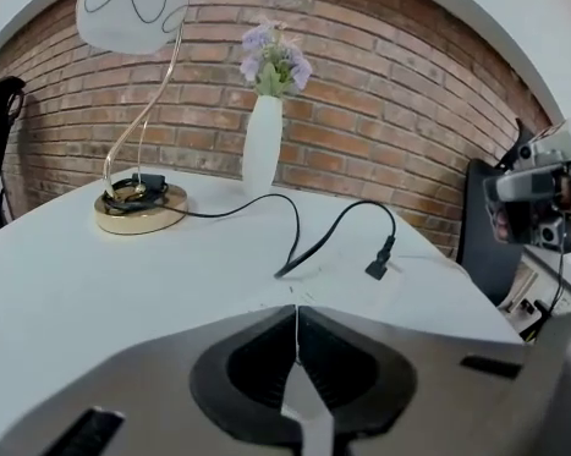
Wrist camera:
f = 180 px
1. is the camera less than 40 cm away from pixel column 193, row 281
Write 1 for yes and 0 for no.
1
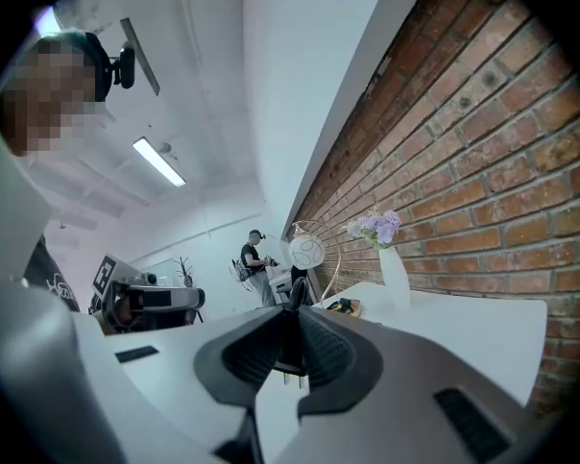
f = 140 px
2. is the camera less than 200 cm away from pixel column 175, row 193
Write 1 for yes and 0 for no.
0
